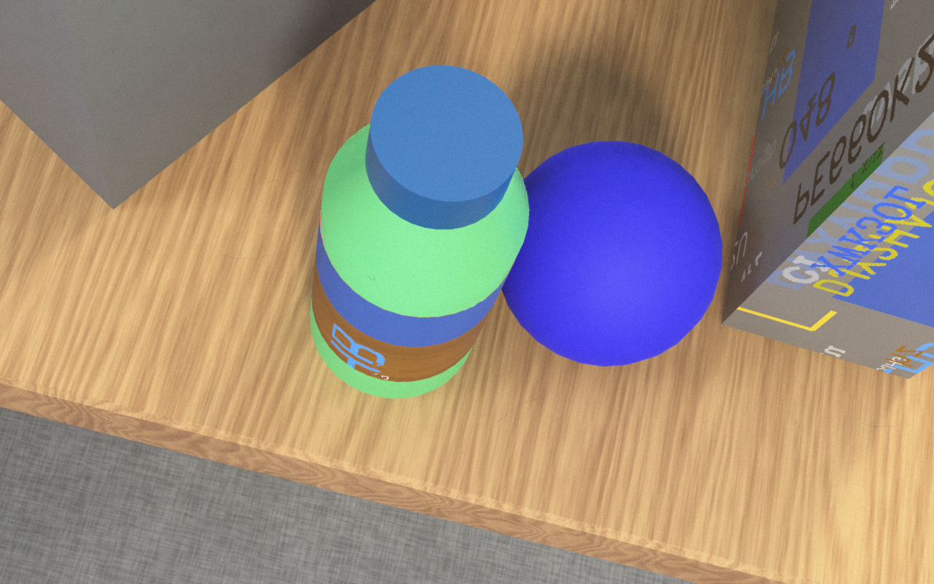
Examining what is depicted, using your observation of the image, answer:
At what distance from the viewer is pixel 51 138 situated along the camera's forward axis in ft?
1.089

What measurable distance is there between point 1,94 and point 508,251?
161 mm

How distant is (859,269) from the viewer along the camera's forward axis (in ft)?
0.998

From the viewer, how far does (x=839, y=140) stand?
0.294 metres

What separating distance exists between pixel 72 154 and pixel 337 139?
73mm

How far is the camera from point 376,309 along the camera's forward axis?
27.4 centimetres

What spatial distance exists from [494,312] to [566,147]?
0.058 meters

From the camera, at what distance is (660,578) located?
98.4cm

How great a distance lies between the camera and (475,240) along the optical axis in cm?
25.5

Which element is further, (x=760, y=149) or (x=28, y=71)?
(x=760, y=149)

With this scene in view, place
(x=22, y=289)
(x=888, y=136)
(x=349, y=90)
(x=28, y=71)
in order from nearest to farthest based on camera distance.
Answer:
1. (x=888, y=136)
2. (x=28, y=71)
3. (x=22, y=289)
4. (x=349, y=90)

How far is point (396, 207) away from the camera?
245 mm

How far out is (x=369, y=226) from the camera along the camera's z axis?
255 millimetres

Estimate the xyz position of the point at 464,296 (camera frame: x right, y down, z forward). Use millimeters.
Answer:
(-1, 1, 265)

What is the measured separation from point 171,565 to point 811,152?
2.395 ft

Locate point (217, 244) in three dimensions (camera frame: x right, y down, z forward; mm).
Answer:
(-68, -13, 338)

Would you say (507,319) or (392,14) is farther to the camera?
(392,14)
